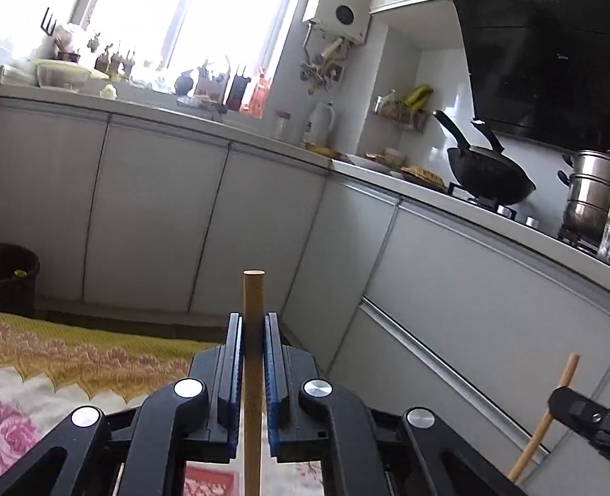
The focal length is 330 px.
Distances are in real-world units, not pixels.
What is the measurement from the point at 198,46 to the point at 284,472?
175.1cm

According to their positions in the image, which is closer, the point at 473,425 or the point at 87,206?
the point at 473,425

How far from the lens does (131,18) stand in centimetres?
117.8

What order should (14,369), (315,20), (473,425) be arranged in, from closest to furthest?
(14,369)
(473,425)
(315,20)

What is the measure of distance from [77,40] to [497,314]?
71.45 inches

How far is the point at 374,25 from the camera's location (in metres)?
1.480

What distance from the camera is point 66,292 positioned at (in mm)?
912

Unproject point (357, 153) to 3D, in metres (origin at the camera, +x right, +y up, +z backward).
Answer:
(0.261, 0.454, -1.561)

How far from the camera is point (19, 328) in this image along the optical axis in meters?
0.436

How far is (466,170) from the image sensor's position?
3.094 ft

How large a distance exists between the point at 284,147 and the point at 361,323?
2.111ft

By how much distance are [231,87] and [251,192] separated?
700 millimetres

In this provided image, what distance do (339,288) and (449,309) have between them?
1.443 ft

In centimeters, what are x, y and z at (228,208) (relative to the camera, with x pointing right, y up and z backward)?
(-26.1, 13.4, -111.1)

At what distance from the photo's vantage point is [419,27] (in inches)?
50.96

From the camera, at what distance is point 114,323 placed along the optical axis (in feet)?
3.349

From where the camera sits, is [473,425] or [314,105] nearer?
[473,425]

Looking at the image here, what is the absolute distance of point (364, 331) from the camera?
99.9 centimetres

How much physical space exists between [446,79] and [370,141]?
0.545m

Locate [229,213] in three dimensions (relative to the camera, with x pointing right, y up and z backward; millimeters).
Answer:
(-258, 120, -1119)

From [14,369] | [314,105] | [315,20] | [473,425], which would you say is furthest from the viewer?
[314,105]

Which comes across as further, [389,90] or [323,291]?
[389,90]

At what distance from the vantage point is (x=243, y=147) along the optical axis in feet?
3.472
